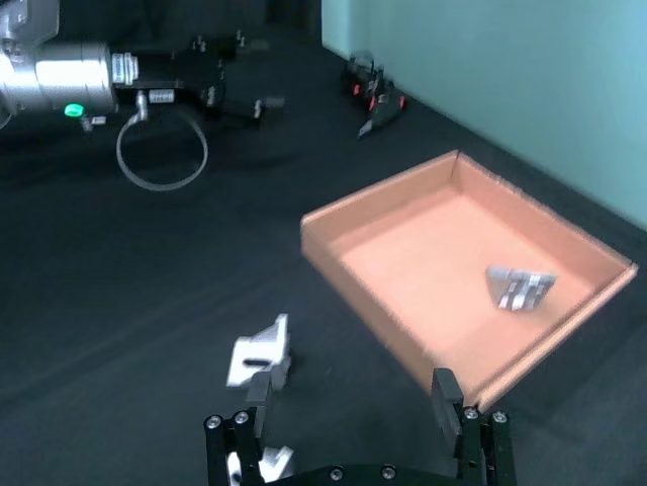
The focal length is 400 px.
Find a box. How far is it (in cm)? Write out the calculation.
Pixel: (405, 247)
Endpoints: (394, 177), (551, 352)
Size in pixels = √((551 − 394)² + (352 − 177)²) = 235 px
True size ≈ 20.6 cm
Distance = focal length × true size ÷ size in pixels = 400 × 20.6 ÷ 235 = 35.1 cm
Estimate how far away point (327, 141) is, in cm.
51.4
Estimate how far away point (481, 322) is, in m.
0.326
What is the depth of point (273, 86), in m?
0.616
